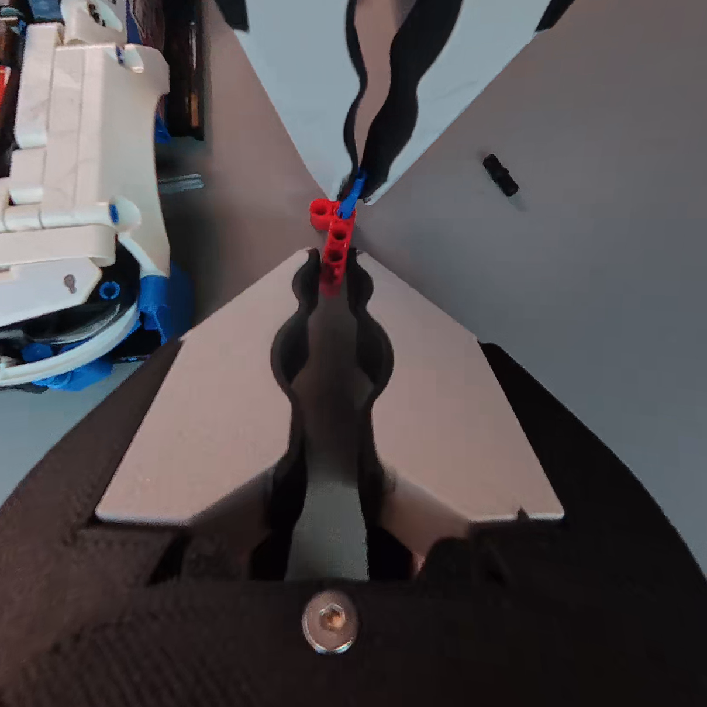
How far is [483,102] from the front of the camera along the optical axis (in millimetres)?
172

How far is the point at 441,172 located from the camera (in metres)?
0.165

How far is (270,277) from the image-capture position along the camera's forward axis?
114mm

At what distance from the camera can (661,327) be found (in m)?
0.159

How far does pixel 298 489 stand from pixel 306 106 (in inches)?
3.06

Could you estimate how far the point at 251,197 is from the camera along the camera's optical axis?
0.524 feet

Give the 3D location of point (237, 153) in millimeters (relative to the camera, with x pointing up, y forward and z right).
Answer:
(74, 163, -42)

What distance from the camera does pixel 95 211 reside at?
0.350ft

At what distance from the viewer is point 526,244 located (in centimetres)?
16.2

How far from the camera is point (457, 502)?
0.070m

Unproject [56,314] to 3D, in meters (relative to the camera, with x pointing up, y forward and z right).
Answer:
(0.010, 0.113, -0.074)

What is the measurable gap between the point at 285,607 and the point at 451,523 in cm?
2.5

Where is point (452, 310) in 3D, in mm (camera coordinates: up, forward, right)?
(16, 156, 32)

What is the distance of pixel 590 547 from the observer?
0.066 meters

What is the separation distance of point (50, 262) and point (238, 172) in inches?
3.07

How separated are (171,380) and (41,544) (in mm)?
32
